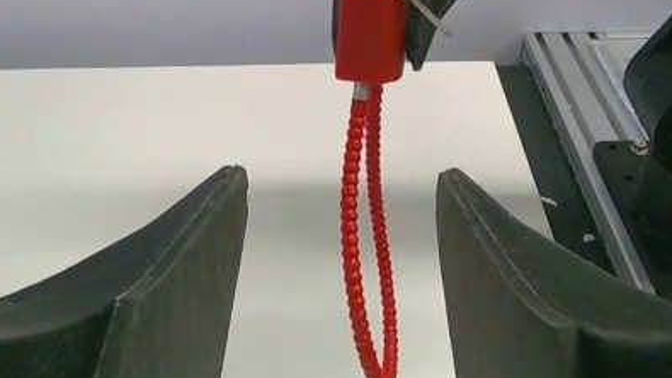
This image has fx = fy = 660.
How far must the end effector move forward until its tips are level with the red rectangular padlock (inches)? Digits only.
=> 2.6
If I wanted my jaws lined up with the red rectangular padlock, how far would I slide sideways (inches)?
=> right: 0.4
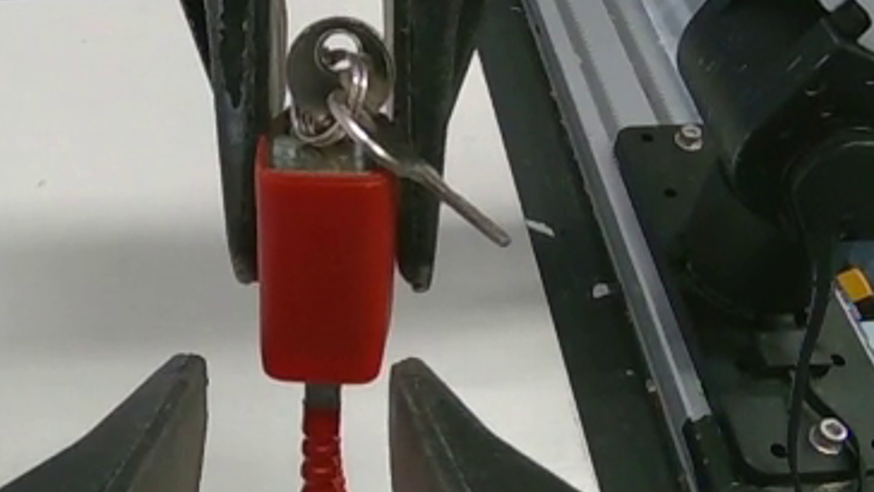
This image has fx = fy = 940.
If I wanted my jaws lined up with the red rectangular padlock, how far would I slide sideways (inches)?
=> right: 0.2
